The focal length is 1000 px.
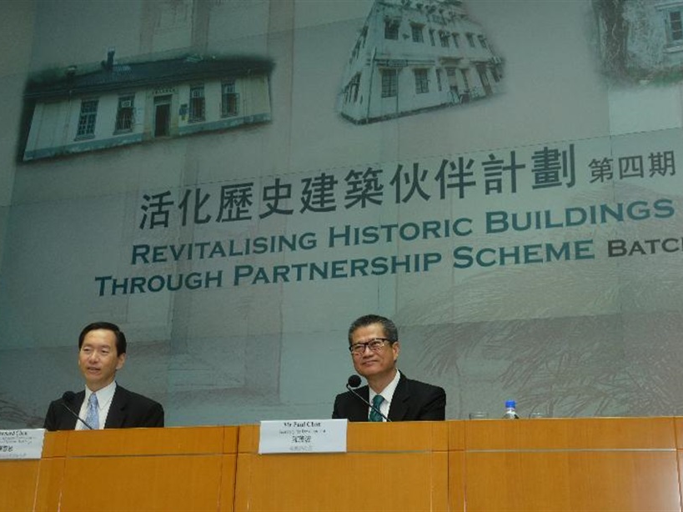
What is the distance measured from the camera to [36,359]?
4927mm

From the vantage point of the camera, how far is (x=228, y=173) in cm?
496

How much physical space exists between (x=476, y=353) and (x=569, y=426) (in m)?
1.82

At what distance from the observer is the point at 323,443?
260 centimetres

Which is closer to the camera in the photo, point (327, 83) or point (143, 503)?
point (143, 503)

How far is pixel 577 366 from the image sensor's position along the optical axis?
4029 mm

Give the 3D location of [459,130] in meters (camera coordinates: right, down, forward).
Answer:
(0.54, -0.57, 4.60)

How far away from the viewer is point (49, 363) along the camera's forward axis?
490 centimetres

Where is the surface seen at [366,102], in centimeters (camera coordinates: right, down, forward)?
(12, -73, 481)

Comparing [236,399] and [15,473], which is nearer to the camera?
[15,473]

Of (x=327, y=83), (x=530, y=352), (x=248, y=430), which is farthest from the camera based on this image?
(x=327, y=83)

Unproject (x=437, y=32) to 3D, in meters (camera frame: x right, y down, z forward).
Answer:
(0.45, -1.06, 4.75)

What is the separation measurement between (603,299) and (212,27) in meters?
2.52

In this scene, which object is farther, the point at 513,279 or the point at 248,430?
the point at 513,279

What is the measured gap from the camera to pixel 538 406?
13.2ft

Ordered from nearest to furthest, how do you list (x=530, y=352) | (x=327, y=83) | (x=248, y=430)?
(x=248, y=430), (x=530, y=352), (x=327, y=83)

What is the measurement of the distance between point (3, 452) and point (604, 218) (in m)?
2.54

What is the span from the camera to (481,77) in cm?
462

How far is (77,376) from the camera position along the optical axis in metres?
4.82

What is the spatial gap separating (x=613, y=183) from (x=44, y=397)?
2815 millimetres

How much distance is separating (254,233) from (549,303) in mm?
1460

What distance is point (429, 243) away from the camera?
447 centimetres

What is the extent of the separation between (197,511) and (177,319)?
2.22 meters
